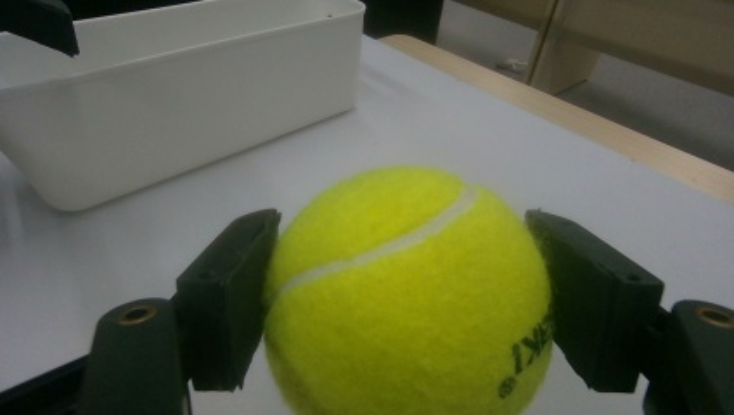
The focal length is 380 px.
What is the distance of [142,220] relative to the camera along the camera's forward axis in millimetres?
260

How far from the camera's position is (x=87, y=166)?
242 millimetres

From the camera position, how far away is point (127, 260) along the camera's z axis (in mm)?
235

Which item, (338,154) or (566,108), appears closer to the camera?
(338,154)

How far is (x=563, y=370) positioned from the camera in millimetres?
194

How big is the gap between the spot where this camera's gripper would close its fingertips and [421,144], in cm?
23.7

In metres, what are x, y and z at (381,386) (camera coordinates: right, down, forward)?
(0.002, 0.025, 0.052)

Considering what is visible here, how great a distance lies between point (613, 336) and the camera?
0.220 ft

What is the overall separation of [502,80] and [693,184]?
24.2 centimetres

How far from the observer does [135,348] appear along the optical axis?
5.3 centimetres

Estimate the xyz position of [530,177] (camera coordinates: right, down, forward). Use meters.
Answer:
(0.135, -0.026, 0.308)

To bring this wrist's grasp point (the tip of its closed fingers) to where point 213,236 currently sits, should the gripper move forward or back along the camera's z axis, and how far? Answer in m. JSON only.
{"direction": "forward", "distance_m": 0.139}

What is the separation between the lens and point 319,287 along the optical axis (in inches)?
2.26

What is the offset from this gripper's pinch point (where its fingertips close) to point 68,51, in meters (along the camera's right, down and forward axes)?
(-0.152, -0.084, 0.067)

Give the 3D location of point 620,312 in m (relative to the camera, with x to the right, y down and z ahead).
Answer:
(0.045, 0.018, 0.065)

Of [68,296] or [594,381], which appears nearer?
[594,381]

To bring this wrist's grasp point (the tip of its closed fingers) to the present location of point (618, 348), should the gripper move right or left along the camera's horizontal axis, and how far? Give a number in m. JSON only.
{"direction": "right", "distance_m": 0.037}

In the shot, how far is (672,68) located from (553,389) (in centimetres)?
162.4

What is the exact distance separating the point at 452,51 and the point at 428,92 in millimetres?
2121

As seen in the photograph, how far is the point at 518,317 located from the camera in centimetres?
5.7

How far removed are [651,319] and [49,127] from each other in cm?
28.6

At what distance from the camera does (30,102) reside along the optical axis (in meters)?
0.205

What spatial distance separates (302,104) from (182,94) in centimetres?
10.1

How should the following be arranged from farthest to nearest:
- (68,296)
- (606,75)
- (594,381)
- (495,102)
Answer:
(606,75) → (495,102) → (68,296) → (594,381)

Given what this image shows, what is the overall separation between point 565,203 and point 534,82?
164.1 centimetres

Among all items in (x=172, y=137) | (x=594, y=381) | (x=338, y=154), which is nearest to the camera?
(x=594, y=381)

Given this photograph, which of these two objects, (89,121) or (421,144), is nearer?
(89,121)
